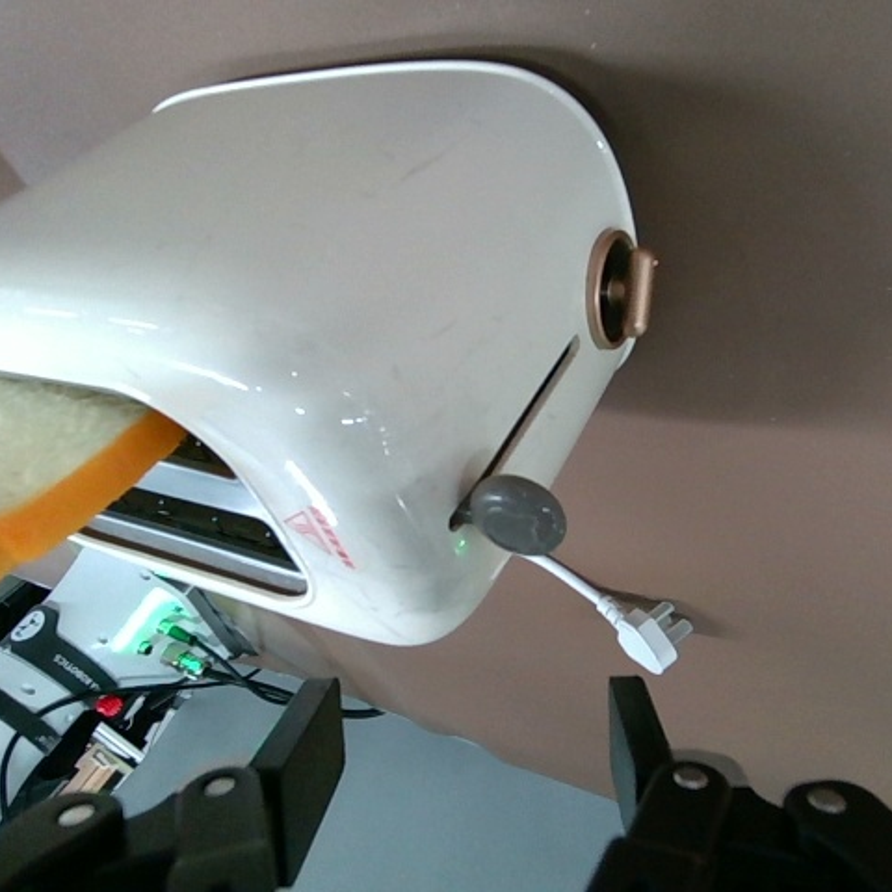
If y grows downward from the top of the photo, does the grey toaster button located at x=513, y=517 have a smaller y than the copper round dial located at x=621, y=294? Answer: no
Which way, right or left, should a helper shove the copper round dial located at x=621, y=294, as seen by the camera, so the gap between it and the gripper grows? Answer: right
